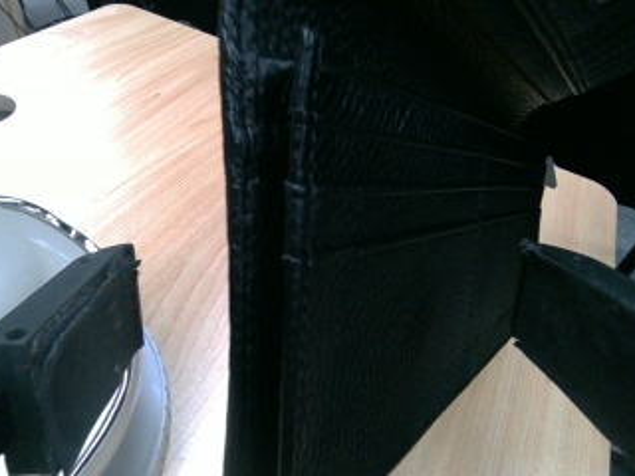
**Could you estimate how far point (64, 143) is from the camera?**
Close to 33.2cm.

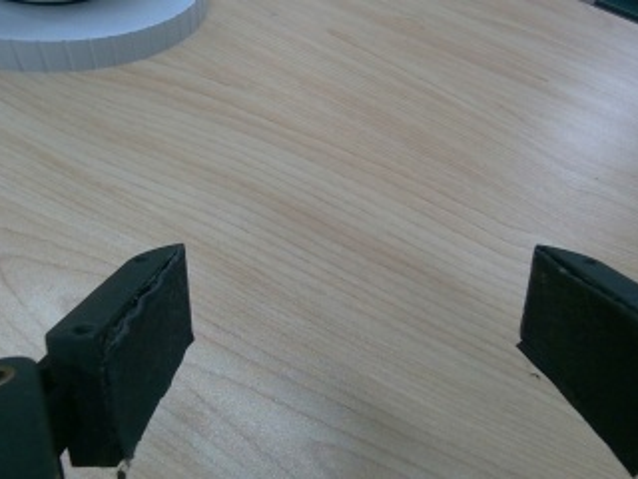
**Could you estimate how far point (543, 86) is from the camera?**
Close to 28.4cm.

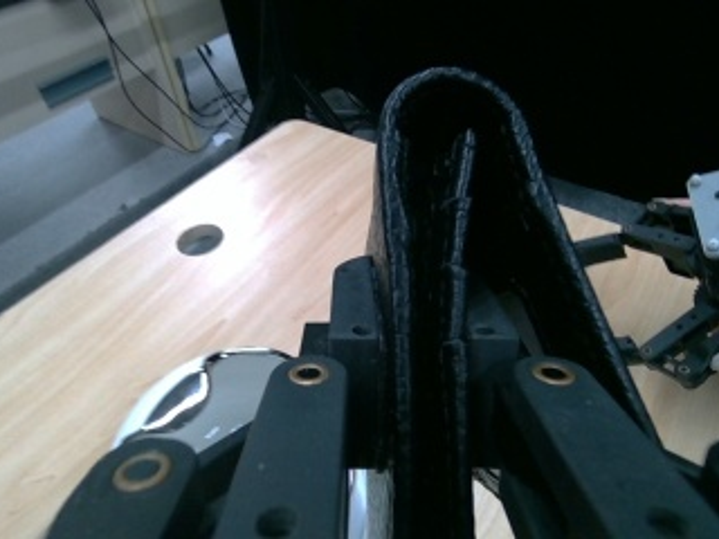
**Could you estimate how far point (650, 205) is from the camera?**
Close to 35.0cm.

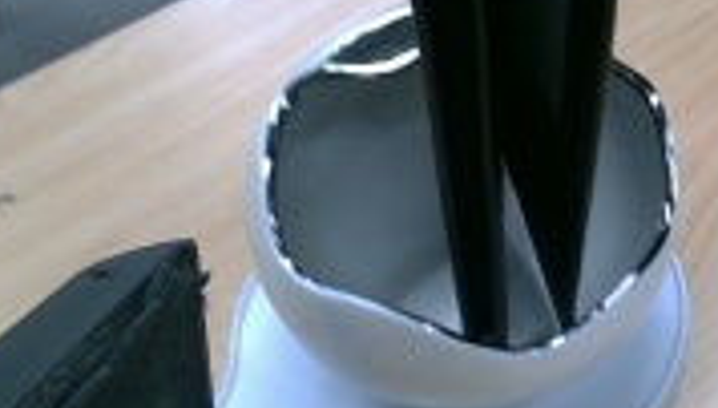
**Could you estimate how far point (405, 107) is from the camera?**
Close to 27.6cm.

